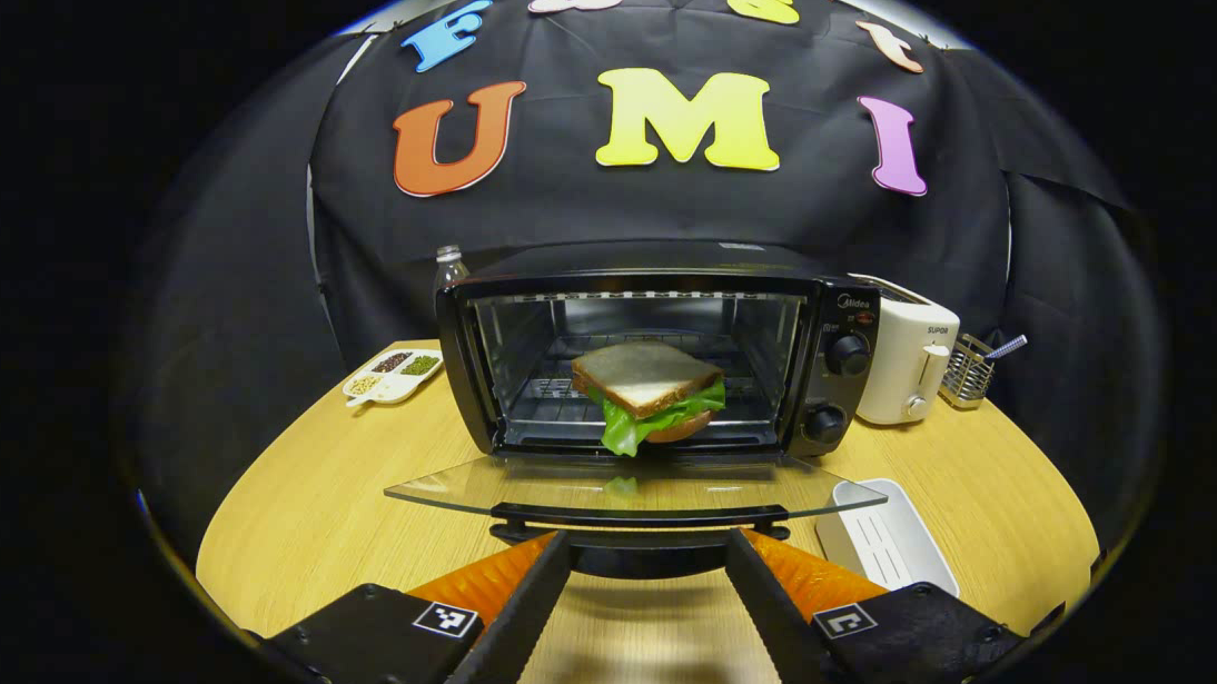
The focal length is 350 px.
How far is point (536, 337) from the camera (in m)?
0.362
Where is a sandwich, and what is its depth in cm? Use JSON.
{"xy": [656, 390], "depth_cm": 25.7}
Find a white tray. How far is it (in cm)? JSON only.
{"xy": [399, 385], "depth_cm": 40.0}
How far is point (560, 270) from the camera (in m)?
0.214
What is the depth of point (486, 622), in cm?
6.9
